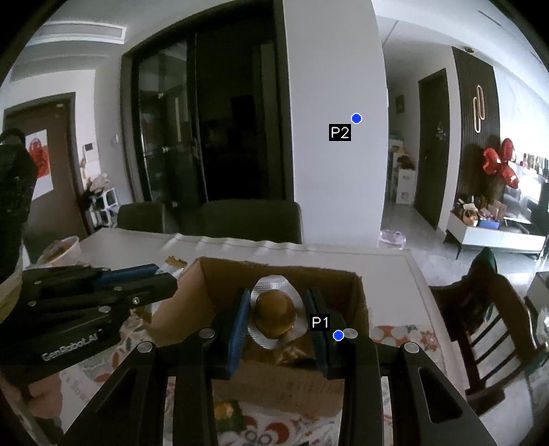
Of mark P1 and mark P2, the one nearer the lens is mark P1.
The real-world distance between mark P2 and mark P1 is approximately 1.3 metres.
